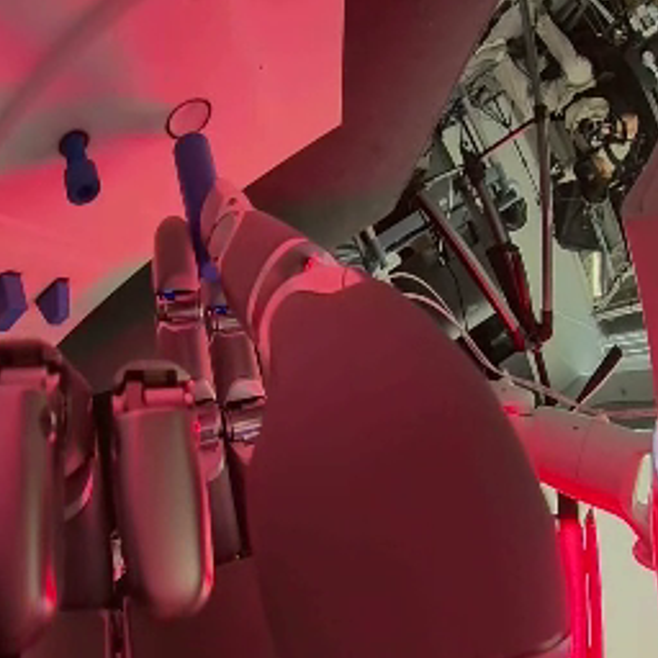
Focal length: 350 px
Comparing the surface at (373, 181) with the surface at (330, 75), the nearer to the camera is the surface at (330, 75).
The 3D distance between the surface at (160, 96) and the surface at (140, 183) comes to 5.0 cm.
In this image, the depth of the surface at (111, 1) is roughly 7.4 cm.
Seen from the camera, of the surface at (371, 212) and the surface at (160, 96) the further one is the surface at (371, 212).
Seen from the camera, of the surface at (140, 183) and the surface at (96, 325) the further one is the surface at (96, 325).
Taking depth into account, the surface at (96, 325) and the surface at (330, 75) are 26.4 cm apart.
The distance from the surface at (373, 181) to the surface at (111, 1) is 37.7 cm.
